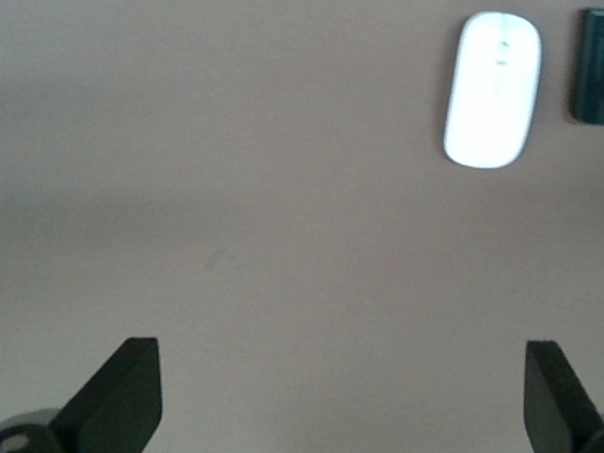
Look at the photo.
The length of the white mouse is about 0.11 m.
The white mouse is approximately 0.06 m in width.
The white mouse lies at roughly 0.43 m from the camera.
